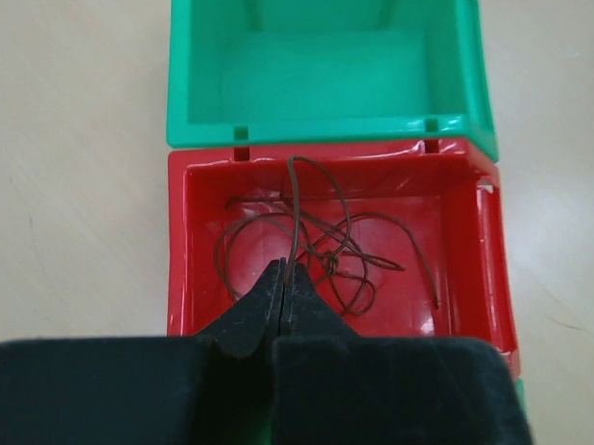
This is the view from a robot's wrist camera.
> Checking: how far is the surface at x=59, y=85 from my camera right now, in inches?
10.5 inches
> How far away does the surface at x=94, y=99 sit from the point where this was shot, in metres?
0.264 metres
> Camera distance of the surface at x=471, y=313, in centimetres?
21.1 centimetres
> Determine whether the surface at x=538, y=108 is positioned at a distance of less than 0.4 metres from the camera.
yep
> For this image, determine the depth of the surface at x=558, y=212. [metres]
0.246 metres
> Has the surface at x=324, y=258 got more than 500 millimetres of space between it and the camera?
nope
